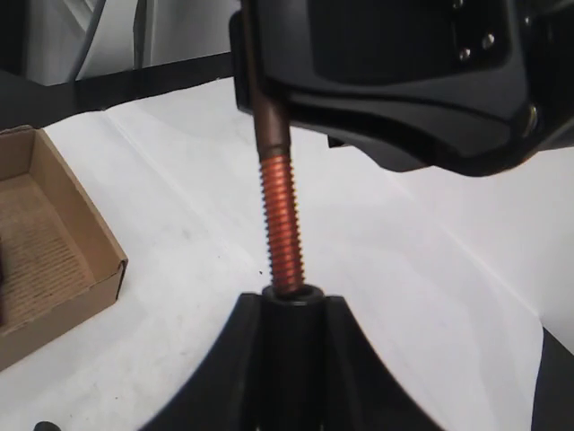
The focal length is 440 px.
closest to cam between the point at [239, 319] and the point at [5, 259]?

point at [239, 319]

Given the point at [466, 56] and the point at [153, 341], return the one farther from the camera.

point at [153, 341]

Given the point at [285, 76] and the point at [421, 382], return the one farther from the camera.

point at [421, 382]

